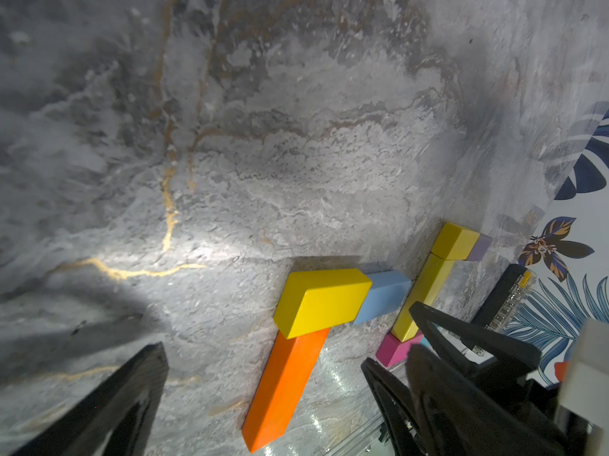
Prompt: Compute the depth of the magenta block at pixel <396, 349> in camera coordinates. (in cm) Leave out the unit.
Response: 27.0

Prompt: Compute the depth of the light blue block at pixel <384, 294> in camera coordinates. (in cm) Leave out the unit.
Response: 18.8

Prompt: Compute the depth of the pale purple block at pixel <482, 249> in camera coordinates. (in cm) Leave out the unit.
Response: 30.9

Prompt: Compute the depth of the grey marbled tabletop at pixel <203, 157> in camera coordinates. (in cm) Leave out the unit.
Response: 8.3

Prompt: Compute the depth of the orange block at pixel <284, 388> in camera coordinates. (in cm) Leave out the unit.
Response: 16.2

